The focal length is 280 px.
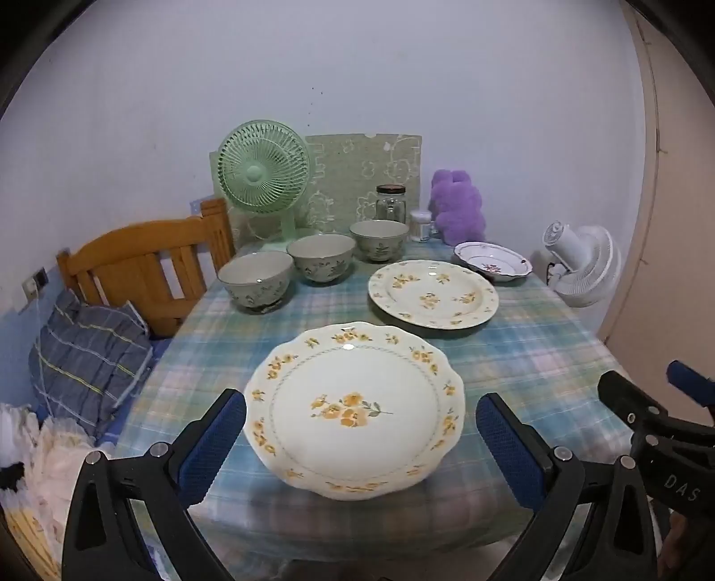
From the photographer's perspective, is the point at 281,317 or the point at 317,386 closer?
the point at 317,386

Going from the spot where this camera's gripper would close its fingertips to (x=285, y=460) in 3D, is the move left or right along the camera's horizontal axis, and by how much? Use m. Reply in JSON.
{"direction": "left", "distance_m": 0.063}

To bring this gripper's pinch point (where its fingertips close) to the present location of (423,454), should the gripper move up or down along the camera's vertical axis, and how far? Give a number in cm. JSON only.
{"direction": "down", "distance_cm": 8.5}

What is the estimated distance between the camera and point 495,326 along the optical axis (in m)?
0.380

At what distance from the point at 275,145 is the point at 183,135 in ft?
1.359

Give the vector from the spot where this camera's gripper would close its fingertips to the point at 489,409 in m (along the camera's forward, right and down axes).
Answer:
(-0.037, 0.050, 0.003)

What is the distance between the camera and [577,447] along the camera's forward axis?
198 mm

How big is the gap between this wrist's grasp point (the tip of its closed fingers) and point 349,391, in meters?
0.162

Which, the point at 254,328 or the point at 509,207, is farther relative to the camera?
the point at 509,207

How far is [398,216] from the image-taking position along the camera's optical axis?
24.61 inches

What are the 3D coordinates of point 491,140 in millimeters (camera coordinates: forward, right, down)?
(616, 380, -498)

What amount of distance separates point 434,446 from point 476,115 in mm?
807

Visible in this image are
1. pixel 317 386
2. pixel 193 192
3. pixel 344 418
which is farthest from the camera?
pixel 193 192

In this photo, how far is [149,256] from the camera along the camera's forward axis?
71.4 centimetres

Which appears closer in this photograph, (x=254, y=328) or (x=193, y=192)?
(x=254, y=328)

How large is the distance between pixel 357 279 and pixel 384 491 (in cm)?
39.1

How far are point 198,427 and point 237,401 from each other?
0.94 inches

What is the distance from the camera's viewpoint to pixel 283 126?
0.424 meters

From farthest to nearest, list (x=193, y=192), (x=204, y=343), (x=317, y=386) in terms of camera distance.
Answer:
1. (x=193, y=192)
2. (x=204, y=343)
3. (x=317, y=386)

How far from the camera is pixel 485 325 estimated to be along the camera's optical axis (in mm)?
383

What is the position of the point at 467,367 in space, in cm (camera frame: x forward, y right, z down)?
(31.5, 13.1, 6.8)

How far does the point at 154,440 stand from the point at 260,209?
1.568 feet

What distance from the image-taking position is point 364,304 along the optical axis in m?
0.439

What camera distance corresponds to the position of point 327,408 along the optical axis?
26.7 cm

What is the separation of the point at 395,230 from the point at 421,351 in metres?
0.361

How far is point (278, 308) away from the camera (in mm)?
438

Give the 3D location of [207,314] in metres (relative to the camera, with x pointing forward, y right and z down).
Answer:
(0.425, -0.266, 0.005)
